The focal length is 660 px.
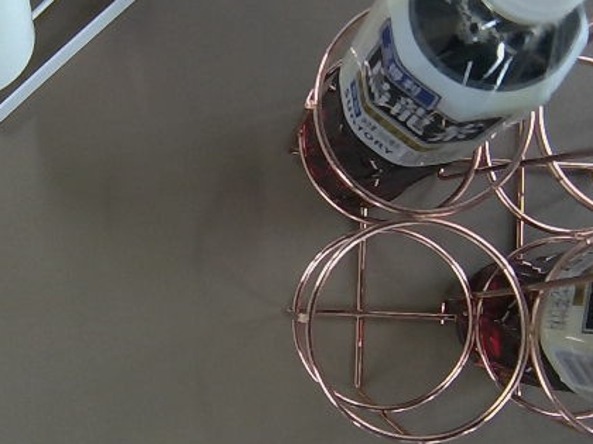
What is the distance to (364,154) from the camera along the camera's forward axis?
10.52 inches

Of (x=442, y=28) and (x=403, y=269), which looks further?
(x=403, y=269)

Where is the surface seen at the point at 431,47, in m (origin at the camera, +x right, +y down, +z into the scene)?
(0.039, -0.051, 0.198)

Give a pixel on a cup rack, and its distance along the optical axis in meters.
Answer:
(108,17), 0.354 meters

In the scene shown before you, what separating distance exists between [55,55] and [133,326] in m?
0.15

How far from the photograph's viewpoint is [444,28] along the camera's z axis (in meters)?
0.19

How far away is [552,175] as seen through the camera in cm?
37.7

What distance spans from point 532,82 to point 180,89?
211 mm

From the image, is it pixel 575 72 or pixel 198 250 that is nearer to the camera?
pixel 198 250

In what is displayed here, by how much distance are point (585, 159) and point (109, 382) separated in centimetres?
29.1

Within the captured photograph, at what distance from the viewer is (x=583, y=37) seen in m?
0.20

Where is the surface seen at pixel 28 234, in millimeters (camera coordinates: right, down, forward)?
(-144, 7, 345)

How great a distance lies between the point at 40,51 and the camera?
13.78 inches

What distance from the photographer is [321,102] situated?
289 millimetres

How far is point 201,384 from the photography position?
1.145 feet

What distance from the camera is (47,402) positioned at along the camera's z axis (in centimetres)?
33.9

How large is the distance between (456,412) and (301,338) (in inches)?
3.71

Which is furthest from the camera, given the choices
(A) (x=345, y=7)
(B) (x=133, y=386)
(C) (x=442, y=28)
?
(A) (x=345, y=7)
